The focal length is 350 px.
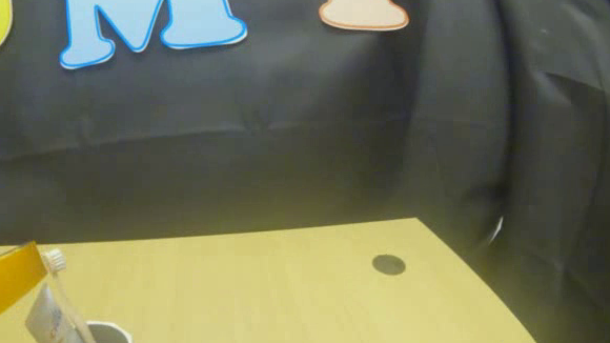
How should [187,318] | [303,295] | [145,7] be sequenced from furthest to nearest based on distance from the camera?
1. [145,7]
2. [303,295]
3. [187,318]

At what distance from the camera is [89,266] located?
45.6cm

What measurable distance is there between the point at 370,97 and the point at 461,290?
0.412 m

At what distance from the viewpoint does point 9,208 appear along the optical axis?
1.813 ft

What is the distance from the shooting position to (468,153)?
0.696 m

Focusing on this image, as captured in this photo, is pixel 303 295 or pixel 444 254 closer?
pixel 303 295

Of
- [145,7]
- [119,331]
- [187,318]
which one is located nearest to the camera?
[119,331]

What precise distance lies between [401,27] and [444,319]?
1.859 feet

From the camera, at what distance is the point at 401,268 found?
51.5cm

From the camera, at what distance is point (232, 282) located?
45.9 cm

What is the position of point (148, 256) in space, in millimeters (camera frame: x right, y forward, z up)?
(-257, 507, -160)

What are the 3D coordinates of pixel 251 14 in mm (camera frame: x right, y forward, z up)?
(-70, 570, 334)

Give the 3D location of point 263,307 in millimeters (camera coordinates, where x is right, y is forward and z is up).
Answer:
(-46, 410, -200)

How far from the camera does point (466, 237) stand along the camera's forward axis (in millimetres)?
767

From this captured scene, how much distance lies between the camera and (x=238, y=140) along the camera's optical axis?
0.626 m

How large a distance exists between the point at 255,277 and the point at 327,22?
1.717ft

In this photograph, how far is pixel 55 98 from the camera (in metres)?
0.533

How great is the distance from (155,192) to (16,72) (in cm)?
43.7

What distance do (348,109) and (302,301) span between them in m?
0.400

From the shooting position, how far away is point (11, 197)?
54.8cm

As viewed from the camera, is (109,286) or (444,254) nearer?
(109,286)

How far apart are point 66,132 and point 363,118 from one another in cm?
58.8

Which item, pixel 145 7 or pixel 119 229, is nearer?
pixel 145 7
